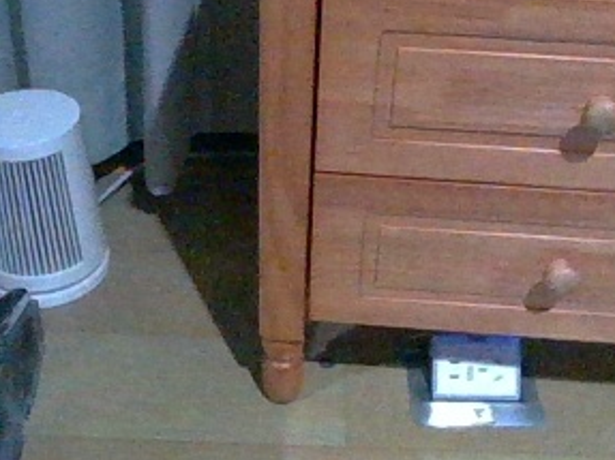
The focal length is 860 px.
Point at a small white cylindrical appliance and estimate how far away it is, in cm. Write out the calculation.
Pixel: (39, 232)
Edges: (11, 93), (55, 305)
Size in the image = √((55 − 11)² + (305 − 93)²) = 217 px
Real size ≈ 21.9 cm
Distance from the camera = focal length × real size ÷ size in the image = 860 × 21.9 ÷ 217 = 86.8 cm
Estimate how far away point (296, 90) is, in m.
0.578
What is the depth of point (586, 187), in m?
0.609
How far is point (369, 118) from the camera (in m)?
0.597
